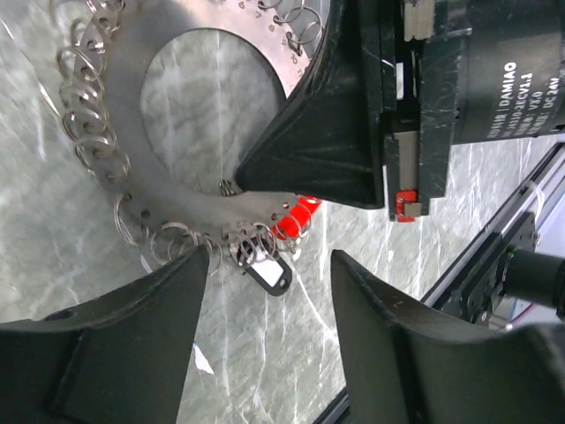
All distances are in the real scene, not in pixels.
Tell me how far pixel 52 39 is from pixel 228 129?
0.280ft

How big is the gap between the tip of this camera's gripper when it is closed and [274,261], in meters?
0.073

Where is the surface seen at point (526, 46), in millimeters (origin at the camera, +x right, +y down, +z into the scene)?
(74, -51, 103)

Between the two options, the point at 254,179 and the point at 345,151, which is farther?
the point at 254,179

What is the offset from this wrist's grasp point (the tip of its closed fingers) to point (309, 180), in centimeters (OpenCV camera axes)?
(2.0, -3.4, 2.4)

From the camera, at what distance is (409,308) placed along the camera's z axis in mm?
84

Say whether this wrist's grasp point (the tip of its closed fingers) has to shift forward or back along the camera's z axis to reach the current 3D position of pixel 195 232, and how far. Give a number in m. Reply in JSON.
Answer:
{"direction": "forward", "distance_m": 0.038}

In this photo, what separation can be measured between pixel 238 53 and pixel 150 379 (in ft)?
0.540

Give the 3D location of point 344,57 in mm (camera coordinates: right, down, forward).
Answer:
(21, -53, 116)

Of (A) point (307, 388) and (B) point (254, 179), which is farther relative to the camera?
(A) point (307, 388)

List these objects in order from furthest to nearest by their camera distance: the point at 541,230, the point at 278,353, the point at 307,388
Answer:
the point at 541,230 → the point at 307,388 → the point at 278,353

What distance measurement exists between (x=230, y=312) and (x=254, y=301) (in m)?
0.017

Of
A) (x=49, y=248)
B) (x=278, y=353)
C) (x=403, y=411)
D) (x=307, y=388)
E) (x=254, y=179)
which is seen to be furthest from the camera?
(x=307, y=388)

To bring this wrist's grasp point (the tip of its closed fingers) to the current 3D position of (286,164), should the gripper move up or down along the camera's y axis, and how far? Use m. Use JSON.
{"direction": "up", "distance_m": 0.042}

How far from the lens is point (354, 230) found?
266 mm

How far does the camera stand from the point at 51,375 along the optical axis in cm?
5.4

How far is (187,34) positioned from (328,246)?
161mm

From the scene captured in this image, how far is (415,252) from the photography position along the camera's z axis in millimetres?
323

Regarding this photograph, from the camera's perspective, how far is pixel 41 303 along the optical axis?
0.148m

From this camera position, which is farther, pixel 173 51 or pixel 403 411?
pixel 173 51

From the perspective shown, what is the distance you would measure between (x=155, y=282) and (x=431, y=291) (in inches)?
12.68

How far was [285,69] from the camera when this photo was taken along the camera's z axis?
0.208m

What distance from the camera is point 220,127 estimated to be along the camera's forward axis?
187mm

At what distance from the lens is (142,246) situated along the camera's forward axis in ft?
0.560

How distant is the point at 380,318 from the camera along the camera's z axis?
0.251 ft

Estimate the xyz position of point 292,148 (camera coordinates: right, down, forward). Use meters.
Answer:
(0.005, -0.030, 0.162)

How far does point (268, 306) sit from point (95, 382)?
0.546ft
